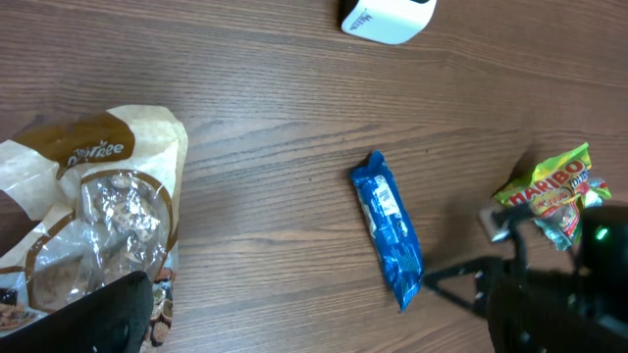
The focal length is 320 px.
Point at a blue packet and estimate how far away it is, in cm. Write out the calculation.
Position in the image: (393, 234)
Endpoints: (367, 159), (413, 296)
Apparent size = sqrt((413 - 367)**2 + (296 - 159)**2) = 145 px
Physical size ~ 17.4 cm
Depth = focal length * physical size / apparent size = 320 * 17.4 / 145 = 38.4 cm
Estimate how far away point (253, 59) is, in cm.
33.0
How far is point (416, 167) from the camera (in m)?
0.420
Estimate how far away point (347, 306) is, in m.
0.392
